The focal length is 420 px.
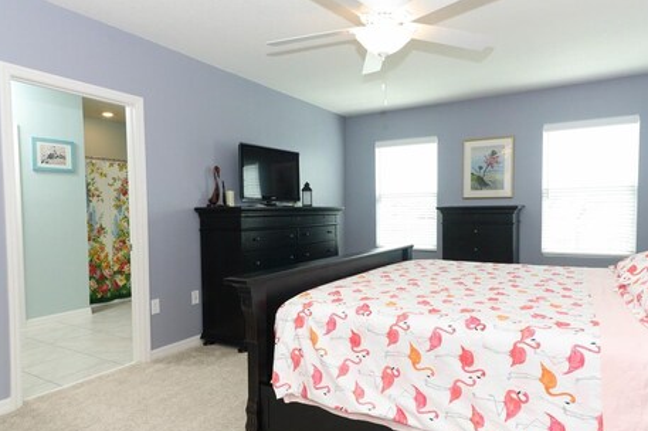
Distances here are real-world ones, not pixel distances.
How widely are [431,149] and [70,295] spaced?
4.66 metres

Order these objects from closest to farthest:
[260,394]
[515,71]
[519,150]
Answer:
[260,394], [515,71], [519,150]

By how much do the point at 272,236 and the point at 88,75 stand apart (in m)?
1.90

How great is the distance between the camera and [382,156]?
19.5ft

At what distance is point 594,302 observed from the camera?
1.76 m

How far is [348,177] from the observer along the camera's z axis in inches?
244

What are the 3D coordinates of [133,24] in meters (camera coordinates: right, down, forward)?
(-1.40, -1.40, 3.21)

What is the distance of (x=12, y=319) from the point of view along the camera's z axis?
2636mm

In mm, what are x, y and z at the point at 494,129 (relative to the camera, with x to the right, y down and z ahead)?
(2059, -1029, 5096)

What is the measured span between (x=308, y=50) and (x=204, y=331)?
265cm

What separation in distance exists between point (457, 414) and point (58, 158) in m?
4.74

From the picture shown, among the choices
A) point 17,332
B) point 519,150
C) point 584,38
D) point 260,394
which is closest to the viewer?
point 260,394

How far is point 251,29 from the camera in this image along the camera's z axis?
3254 millimetres

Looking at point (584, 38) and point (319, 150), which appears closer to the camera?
point (584, 38)

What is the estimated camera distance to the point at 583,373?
1247 mm

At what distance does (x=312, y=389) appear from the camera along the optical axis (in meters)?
1.72

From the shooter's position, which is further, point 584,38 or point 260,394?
point 584,38

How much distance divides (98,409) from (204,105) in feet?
8.64

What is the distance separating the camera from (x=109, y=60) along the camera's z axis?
10.6 feet

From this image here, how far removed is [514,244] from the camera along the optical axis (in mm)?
4628

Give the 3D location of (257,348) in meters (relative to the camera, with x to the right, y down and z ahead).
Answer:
(-0.30, 0.60, 1.90)

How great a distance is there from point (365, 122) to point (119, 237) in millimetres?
3705
